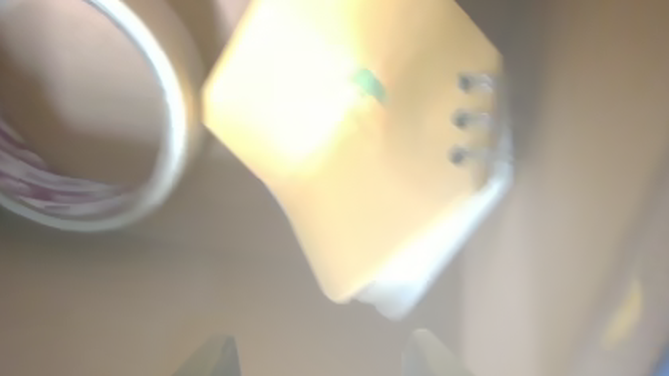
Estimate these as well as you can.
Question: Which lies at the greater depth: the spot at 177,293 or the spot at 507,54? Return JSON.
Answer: {"value": "spot at 177,293"}

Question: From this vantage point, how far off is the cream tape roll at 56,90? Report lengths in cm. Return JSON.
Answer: {"value_cm": 18.0}

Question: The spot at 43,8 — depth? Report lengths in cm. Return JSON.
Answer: {"value_cm": 16.6}

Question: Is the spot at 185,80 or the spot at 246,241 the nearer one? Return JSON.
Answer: {"value": "spot at 185,80"}

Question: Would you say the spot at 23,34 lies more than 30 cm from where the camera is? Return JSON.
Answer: {"value": false}

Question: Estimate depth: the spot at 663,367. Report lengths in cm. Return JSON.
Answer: {"value_cm": 20.8}

